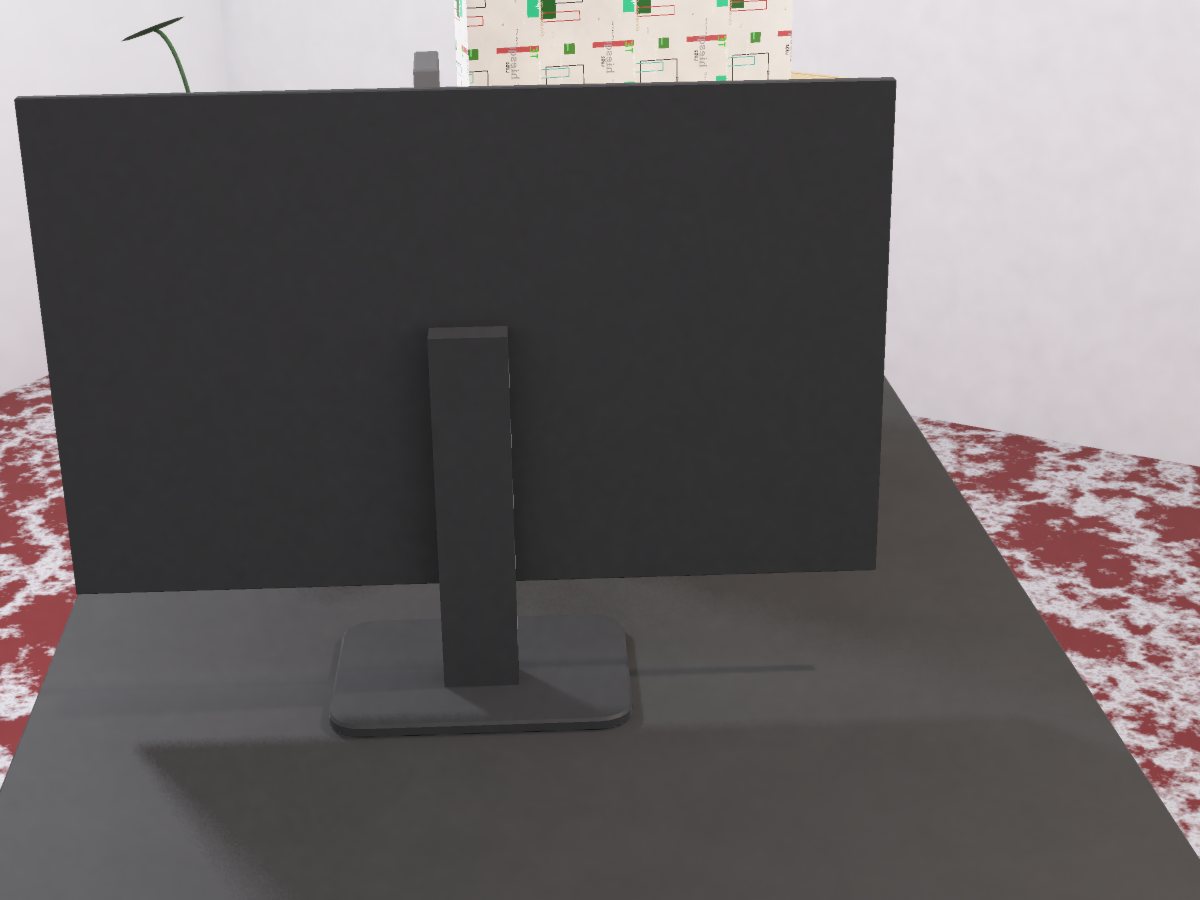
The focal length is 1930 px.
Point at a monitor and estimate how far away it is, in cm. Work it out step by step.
Pixel: (465, 357)
Opposite edges: (54, 419), (882, 401)
Apparent size = √((882 − 54)² + (419 − 401)²) = 828 px
Physical size ≈ 58.8 cm
Distance = focal length × physical size / apparent size = 1930 × 58.8 / 828 = 137.1 cm
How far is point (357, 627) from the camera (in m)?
1.515
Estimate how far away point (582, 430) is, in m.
1.381
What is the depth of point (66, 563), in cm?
385.1
